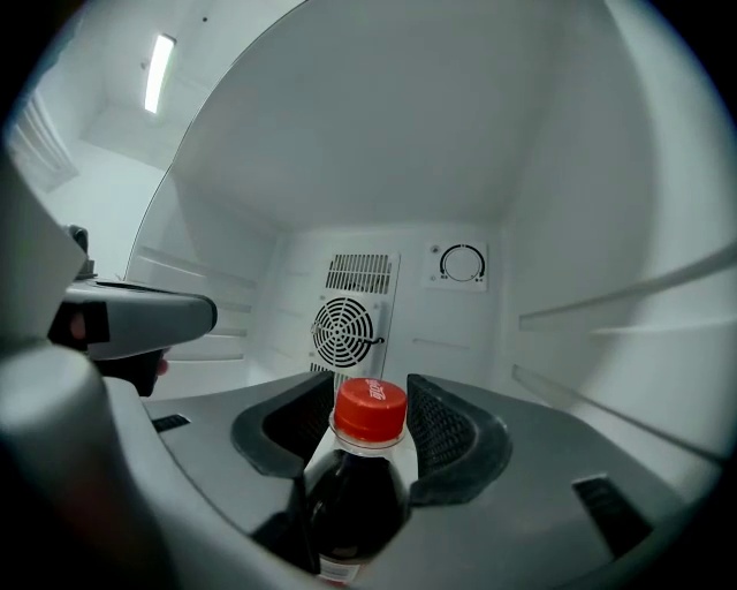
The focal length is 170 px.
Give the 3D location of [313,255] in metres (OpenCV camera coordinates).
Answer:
(-0.086, -0.052, 0.247)

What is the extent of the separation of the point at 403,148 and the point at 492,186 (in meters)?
0.077

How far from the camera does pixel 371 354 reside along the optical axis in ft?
0.602

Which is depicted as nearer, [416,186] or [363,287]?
[416,186]

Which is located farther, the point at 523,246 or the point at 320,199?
the point at 320,199

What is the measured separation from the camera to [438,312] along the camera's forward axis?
172 millimetres

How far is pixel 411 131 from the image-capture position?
0.087 metres

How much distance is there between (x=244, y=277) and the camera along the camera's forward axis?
23.7 centimetres

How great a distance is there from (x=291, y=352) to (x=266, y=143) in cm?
24.6

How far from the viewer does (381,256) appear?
20.7 cm

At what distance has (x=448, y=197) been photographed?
14.1 cm

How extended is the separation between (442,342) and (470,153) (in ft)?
0.535

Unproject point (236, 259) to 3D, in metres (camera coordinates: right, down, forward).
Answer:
(-0.203, -0.046, 0.221)

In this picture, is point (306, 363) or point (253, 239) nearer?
point (306, 363)

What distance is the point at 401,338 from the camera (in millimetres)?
180

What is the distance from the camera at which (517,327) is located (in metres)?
0.119

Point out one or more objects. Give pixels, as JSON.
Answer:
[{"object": "fridge", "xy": [542, 195]}, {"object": "bottle", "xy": [356, 500]}]

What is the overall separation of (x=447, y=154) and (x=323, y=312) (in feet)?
0.668
